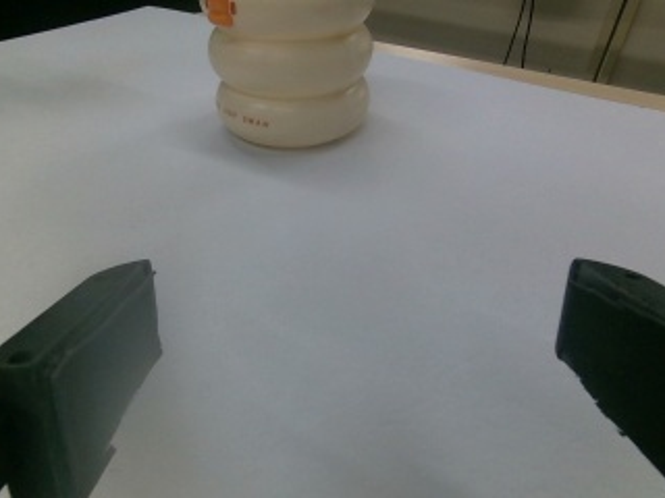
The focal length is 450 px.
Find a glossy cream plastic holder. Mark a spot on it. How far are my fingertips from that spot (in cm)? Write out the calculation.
Where the fingertips would meet: at (352, 274), depth ≈ 11.2 cm
Glossy cream plastic holder: at (291, 46), depth ≈ 24.5 cm
Forward = object depth - fingertip depth = 24.5 - 11.2 = 13.3 cm
Right of the fingertips ≈ -2.3 cm
Down from the fingertips ≈ -11.6 cm
Straight-line distance = √(forward² + right² + down²) = √(13.3² + (-2.3)² + (-11.6)²) = 17.8 cm
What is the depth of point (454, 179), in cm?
25.6
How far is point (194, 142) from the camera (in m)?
0.298
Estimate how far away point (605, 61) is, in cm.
127.1
